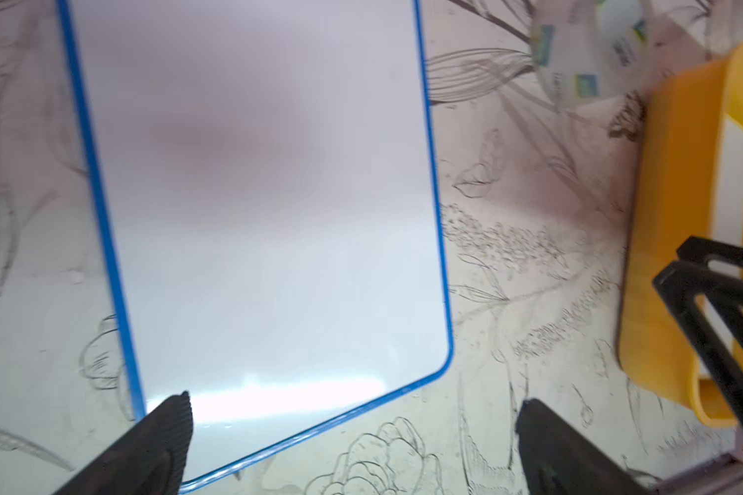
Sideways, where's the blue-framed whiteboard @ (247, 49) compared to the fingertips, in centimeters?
That's 6.3 centimeters to the left.

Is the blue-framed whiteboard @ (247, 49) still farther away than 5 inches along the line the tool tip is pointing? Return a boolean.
True

